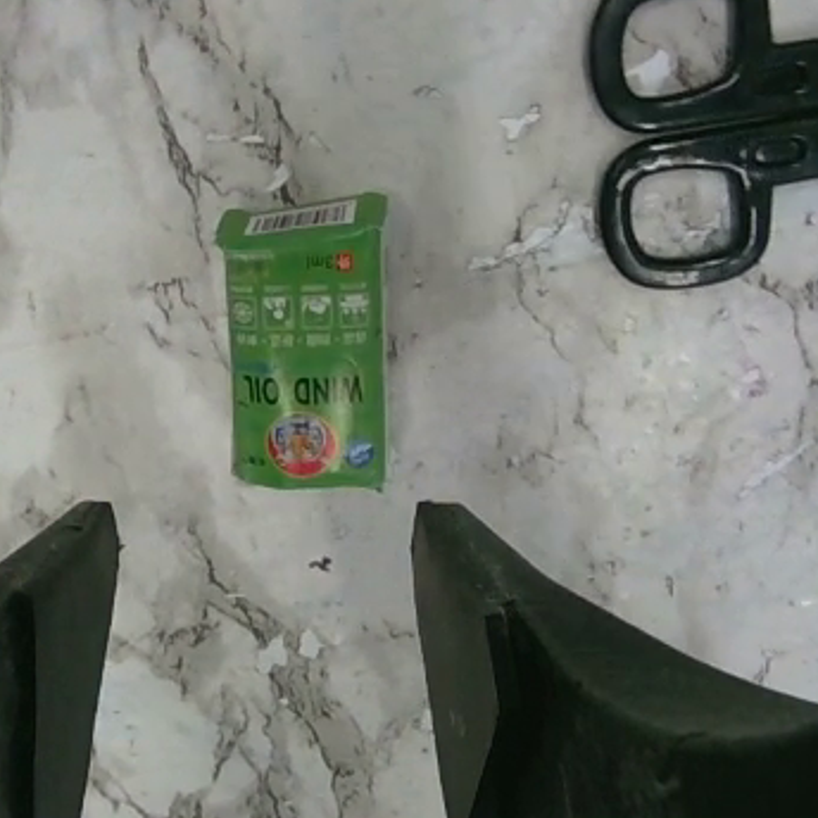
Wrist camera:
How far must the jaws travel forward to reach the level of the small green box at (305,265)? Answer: around 5.7 cm
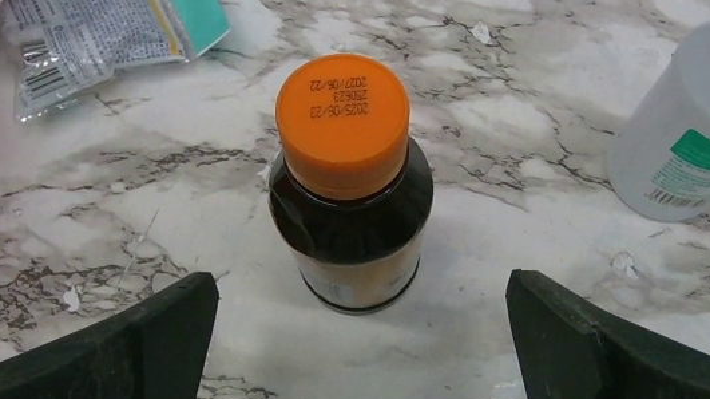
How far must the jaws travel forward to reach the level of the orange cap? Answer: around 0.7 cm
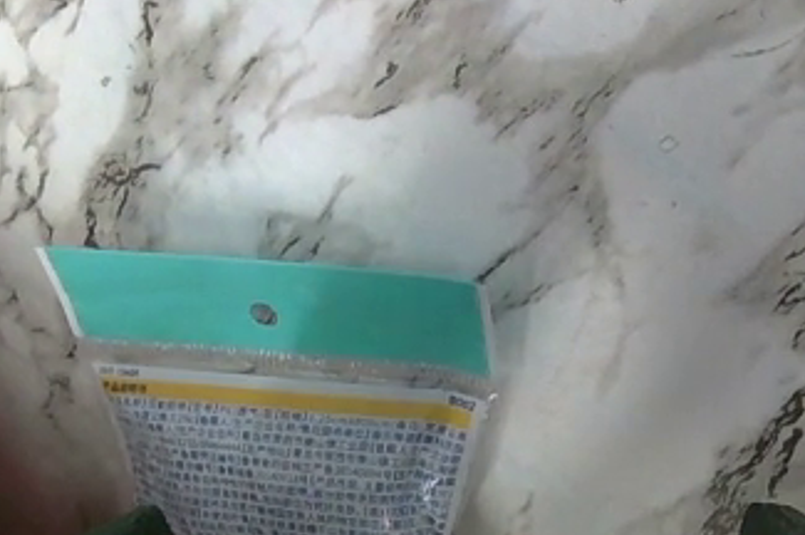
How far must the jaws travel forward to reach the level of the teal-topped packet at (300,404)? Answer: around 2.4 cm
